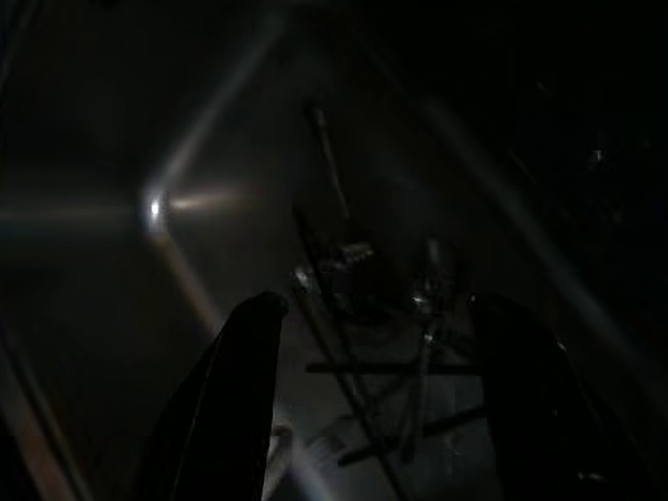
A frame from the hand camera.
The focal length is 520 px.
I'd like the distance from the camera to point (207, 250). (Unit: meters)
0.520 meters
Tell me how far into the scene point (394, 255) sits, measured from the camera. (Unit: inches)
16.8 inches
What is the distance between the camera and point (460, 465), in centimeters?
40.2 centimeters
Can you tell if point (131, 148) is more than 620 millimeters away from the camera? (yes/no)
no
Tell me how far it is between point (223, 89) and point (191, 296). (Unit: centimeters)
20.3 centimeters
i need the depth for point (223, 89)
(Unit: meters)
0.466 meters
